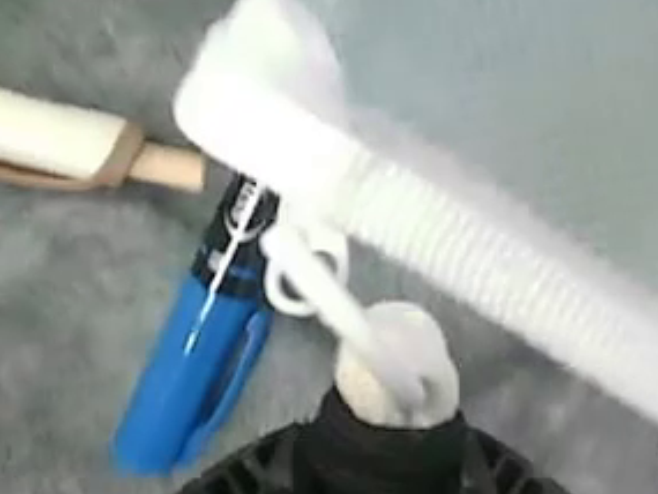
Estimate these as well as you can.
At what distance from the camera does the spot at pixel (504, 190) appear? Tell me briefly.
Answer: 17 centimeters, roughly.
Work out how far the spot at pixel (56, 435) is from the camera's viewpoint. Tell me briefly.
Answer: Roughly 20 centimeters.
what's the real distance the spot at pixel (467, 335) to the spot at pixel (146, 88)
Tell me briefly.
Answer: ~7 centimeters
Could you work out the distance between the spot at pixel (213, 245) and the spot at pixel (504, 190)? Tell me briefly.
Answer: approx 5 centimeters
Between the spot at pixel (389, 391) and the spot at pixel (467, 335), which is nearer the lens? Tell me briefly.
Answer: The spot at pixel (389, 391), by the look of it.
